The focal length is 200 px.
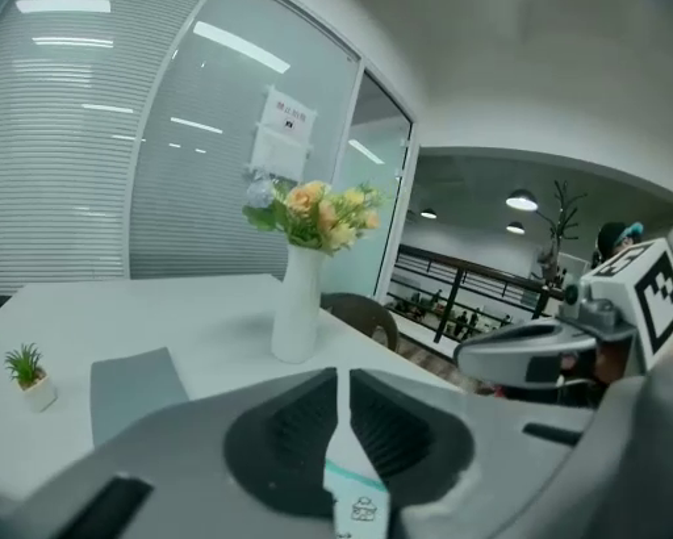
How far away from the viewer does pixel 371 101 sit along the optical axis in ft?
4.80

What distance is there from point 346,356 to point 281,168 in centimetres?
100.1

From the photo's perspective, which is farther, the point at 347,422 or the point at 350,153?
the point at 350,153

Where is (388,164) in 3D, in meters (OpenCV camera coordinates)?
(0.527, -1.080, 1.861)

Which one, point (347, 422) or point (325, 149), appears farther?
point (325, 149)

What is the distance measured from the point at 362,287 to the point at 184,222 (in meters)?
1.68

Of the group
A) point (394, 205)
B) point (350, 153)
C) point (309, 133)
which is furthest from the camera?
point (394, 205)

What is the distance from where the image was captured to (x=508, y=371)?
9.7cm

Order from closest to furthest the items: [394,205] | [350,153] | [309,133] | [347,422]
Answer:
[347,422] → [309,133] → [350,153] → [394,205]

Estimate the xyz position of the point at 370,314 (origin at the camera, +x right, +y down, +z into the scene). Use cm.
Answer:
(18.1, 24.7, 104.8)

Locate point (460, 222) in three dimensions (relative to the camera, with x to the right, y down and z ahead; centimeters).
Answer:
(253.6, -96.5, 358.7)

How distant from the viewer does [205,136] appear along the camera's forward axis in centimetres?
69.8

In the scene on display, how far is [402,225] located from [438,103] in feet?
5.08

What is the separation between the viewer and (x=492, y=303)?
2.27 meters

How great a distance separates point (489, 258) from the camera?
315.2 cm

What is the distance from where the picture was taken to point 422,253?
2.05 meters

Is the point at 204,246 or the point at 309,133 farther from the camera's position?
the point at 309,133

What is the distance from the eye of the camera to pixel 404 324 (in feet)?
7.10

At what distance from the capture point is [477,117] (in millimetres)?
1431

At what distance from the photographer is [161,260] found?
0.72 metres

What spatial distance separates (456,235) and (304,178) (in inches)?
144.10

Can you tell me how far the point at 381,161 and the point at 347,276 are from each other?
3.953ft

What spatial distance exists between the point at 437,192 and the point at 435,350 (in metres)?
3.39
